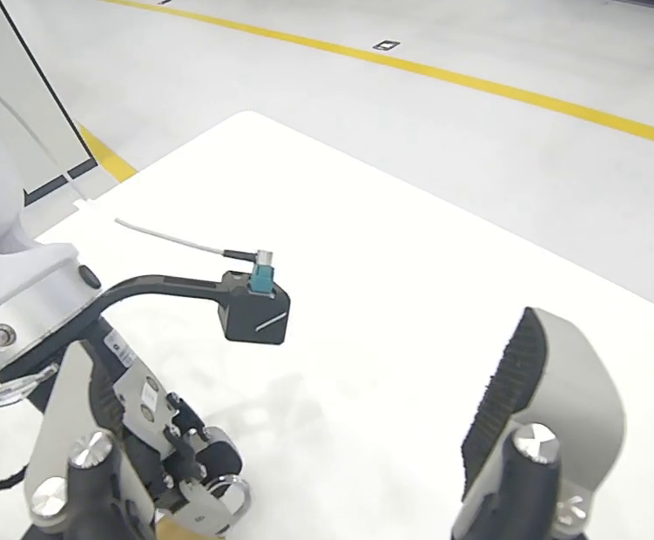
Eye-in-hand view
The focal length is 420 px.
Input: Measure the straight-line distance from the spot at 23,157 to the spot at 611,205.
A. 8 ft B. 13 ft
Output: A
Input: Measure the straight-line distance from the spot at 209,35 to the spot at 164,469.
A. 27 ft B. 13 ft
Output: B
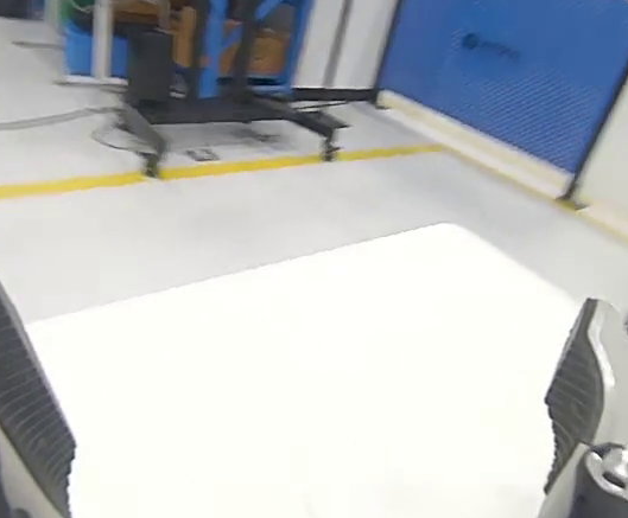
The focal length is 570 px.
Input: Measure the straight-line distance from the spot at 394,158 to the spot at 196,391.
A. 9 ft B. 4 ft
Output: A
Input: Measure the straight-line distance from the spot at 274,161 to the spot at 435,346.
A. 14 ft B. 7 ft C. 4 ft
Output: B
